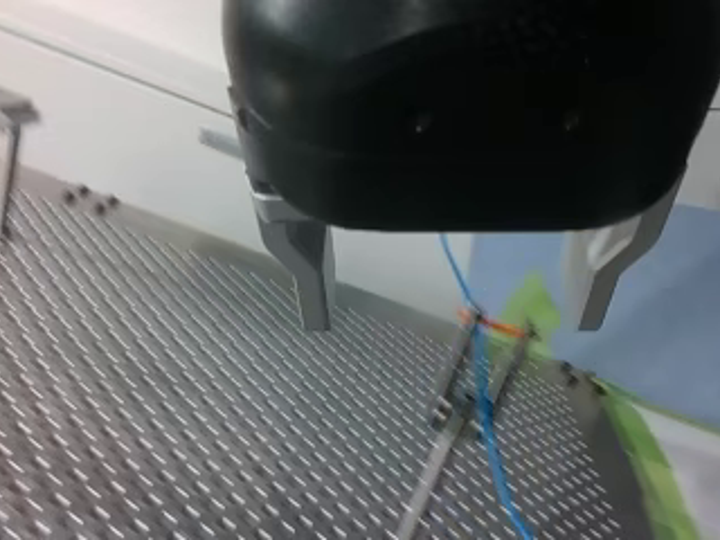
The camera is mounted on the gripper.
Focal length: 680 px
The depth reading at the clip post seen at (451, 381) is 31 cm.
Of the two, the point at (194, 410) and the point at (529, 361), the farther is the point at (529, 361).
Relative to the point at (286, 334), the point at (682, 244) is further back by 49 cm.
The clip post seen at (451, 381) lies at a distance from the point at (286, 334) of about 30 cm.
